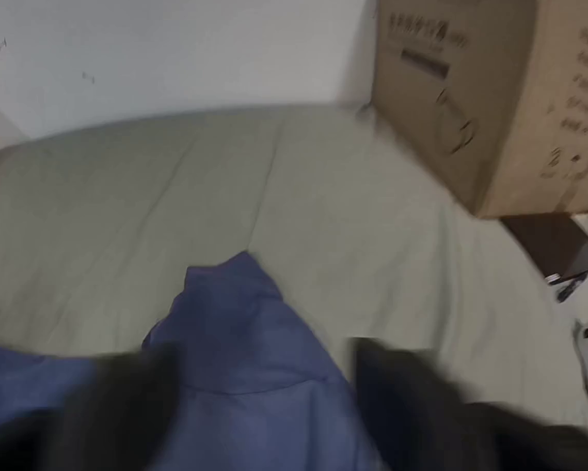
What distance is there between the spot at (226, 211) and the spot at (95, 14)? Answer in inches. Roughly 30.6in.
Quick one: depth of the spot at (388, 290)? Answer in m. 0.357m, roughly.
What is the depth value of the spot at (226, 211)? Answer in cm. 45.7cm or so.
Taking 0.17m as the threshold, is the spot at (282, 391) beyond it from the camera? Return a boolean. true
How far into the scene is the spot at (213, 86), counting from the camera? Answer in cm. I'd say 80.3cm.
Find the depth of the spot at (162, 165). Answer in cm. 56.7cm, roughly.
